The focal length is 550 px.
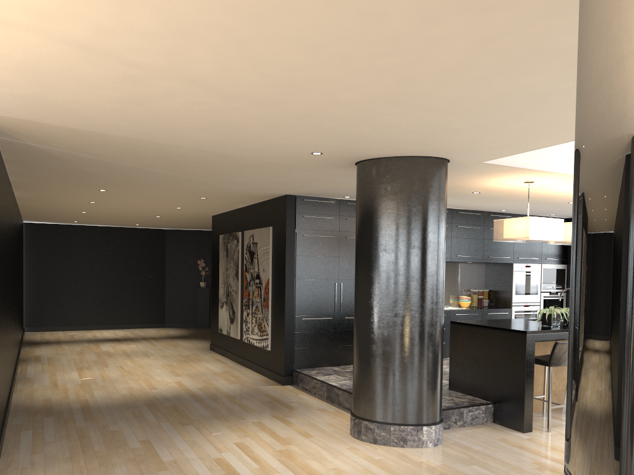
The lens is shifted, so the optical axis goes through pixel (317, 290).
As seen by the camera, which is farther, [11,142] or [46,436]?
[46,436]

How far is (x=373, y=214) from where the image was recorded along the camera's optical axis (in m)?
5.22

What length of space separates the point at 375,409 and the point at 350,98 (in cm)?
300

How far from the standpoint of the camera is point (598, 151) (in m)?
0.43

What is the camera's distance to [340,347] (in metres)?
8.23

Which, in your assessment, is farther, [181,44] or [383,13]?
[181,44]

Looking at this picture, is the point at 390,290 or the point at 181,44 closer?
the point at 181,44

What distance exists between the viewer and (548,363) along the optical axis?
228 inches

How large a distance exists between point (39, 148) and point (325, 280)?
4.23m

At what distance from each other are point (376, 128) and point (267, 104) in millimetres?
952

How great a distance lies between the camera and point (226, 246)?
397 inches

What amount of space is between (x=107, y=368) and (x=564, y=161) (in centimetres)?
729

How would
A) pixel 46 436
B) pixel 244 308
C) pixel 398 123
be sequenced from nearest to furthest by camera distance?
pixel 398 123
pixel 46 436
pixel 244 308

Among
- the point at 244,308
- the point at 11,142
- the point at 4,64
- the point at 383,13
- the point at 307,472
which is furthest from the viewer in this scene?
the point at 244,308

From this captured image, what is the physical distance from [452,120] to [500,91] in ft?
2.09

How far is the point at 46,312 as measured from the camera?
1379cm

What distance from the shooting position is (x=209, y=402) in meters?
6.79

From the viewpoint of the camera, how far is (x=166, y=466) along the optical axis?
15.0 feet

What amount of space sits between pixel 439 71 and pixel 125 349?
9.56 m

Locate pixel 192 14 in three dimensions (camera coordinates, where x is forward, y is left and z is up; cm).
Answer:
(231, 53, 116)

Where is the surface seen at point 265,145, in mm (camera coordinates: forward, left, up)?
(4708, 440, 1249)

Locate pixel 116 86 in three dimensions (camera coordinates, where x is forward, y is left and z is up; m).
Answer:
(3.25, 1.20, 1.21)

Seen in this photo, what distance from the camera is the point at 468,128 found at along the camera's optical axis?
13.3ft
